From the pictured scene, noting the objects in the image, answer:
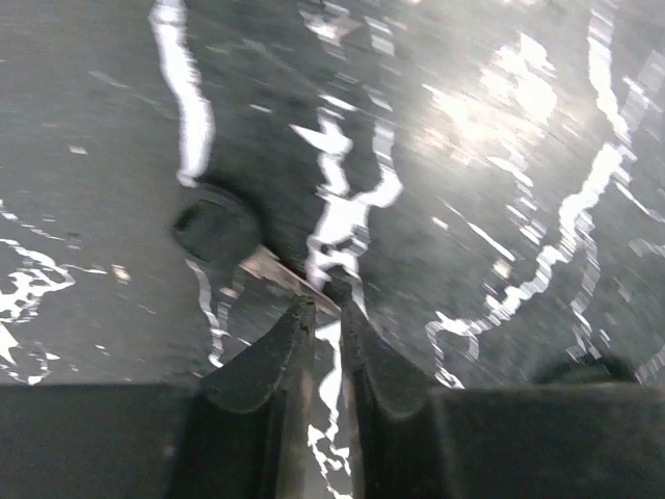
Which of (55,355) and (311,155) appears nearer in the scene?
(311,155)

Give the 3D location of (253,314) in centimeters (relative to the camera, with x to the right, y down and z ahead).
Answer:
(-2.8, 2.3, 16.1)

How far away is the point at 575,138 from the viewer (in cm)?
12.3

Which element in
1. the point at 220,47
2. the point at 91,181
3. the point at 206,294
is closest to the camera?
the point at 220,47

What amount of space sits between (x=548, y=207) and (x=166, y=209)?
11.6 cm

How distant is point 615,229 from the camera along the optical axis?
0.138 m

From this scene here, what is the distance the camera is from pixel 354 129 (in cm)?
12.4

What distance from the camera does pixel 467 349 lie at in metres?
0.168

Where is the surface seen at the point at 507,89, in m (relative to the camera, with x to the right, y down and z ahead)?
(0.046, -0.042, 0.117)

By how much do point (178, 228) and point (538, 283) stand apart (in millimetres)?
120

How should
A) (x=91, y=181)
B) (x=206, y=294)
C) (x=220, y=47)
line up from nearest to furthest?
(x=220, y=47) < (x=91, y=181) < (x=206, y=294)

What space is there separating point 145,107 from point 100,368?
112mm

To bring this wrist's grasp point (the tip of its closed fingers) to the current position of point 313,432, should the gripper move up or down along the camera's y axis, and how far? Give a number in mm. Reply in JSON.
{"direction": "down", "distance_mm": 62}

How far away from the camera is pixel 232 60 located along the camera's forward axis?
115 millimetres

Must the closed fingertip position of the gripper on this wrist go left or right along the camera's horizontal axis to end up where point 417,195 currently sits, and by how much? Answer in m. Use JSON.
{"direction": "right", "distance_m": 0.028}

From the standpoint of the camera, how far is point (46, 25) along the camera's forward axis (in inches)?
4.39

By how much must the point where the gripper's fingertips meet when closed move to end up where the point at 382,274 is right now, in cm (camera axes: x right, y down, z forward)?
(1.9, -1.1, 0.1)

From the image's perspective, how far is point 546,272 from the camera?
14.8cm

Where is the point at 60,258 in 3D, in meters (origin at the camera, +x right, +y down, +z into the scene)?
(-0.091, 0.003, 0.150)

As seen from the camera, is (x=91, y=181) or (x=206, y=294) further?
(x=206, y=294)

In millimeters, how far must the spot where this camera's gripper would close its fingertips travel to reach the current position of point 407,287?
29

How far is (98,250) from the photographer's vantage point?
0.148m

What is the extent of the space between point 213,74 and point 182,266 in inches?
2.54

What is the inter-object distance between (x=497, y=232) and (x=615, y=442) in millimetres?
115

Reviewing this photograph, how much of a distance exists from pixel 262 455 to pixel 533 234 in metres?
0.110

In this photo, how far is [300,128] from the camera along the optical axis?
12.4 centimetres
